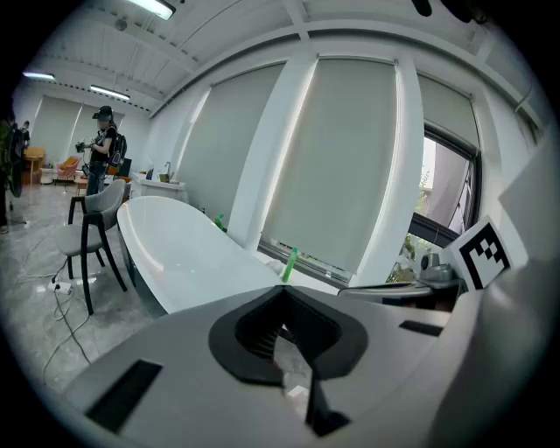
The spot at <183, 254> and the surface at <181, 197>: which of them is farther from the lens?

The surface at <181, 197>.

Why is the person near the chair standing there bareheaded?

The person isn't bareheaded; they're wearing a dark hat.

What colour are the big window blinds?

Pale grey

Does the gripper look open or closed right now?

The gripper's jaws are hard to make out here, so I can't tell whether it is open or closed.

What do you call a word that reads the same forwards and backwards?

It is called a palindrome.

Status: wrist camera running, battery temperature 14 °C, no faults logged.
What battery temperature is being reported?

14 °C

